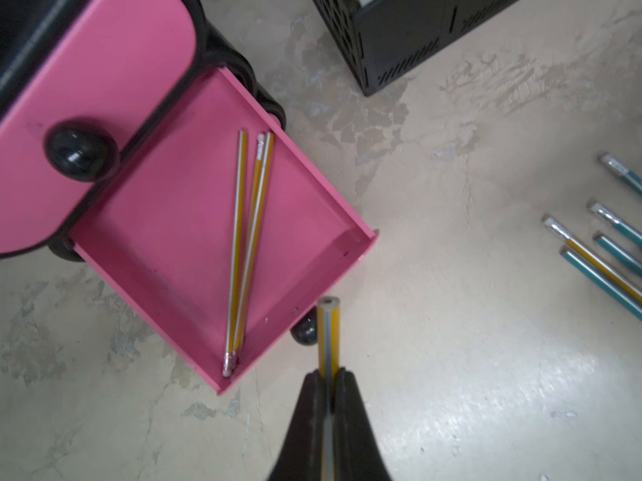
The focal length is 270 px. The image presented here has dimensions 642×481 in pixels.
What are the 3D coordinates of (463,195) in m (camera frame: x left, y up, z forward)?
(-0.124, 0.037, 0.227)

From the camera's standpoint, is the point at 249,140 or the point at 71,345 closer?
the point at 249,140

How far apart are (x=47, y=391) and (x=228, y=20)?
475mm

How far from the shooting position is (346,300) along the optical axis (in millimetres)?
251

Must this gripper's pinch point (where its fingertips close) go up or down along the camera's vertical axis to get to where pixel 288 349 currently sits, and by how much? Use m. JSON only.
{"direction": "down", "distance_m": 0.050}

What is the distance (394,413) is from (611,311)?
18.2 centimetres

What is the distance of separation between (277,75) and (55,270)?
36.4 centimetres

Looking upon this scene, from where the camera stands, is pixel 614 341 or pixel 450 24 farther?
pixel 450 24

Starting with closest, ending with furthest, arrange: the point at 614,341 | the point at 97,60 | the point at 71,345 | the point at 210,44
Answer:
the point at 97,60 → the point at 210,44 → the point at 614,341 → the point at 71,345

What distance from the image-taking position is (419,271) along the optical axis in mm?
234

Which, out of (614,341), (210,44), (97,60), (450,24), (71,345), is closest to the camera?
(97,60)

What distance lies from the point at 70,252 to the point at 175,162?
9.7 cm

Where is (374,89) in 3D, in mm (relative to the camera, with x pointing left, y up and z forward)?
(-51, 134, 250)

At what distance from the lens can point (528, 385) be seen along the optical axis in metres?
0.20

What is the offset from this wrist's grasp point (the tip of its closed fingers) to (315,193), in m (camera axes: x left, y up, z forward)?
(0.008, 0.085, 0.122)

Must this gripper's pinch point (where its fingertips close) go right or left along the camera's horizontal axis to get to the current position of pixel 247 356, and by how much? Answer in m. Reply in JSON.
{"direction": "left", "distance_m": 0.064}

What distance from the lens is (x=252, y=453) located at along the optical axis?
266mm

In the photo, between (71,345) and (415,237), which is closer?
(415,237)

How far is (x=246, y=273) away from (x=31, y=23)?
0.541 feet

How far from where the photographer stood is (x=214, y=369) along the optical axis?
0.731 feet

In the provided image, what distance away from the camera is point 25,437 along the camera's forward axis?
354 mm

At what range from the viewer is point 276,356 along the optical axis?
0.27 meters

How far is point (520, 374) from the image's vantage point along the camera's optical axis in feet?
0.68

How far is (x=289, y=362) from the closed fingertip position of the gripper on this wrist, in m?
0.18

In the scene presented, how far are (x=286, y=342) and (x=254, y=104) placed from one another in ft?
0.65

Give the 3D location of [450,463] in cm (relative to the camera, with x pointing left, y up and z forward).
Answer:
(-10.5, -16.9, 21.6)

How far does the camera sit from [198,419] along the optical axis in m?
0.29
